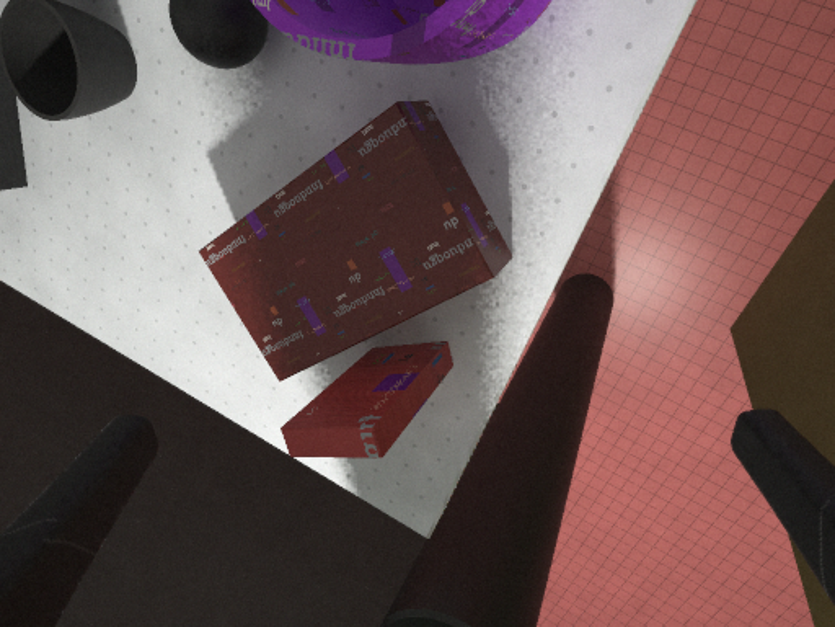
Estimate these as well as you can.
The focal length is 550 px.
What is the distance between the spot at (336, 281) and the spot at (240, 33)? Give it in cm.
About 10.8 centimeters.
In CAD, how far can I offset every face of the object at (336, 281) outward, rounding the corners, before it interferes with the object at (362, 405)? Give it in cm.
About 1.0 centimeters.
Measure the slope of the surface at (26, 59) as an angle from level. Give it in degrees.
About 82 deg.
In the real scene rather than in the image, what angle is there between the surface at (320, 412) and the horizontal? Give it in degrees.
About 90 deg.
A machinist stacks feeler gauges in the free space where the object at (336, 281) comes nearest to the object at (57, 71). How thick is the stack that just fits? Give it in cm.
About 8.6 centimeters.
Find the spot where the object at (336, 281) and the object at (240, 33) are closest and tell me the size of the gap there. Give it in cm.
About 5.5 centimeters.
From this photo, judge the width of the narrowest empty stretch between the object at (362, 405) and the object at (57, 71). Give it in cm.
About 17.7 centimeters.
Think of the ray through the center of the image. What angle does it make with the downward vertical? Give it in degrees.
About 31 deg.
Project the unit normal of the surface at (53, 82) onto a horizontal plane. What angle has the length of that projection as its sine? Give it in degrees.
About 77 deg.
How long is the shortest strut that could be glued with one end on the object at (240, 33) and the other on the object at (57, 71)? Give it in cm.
About 4.8 centimeters.
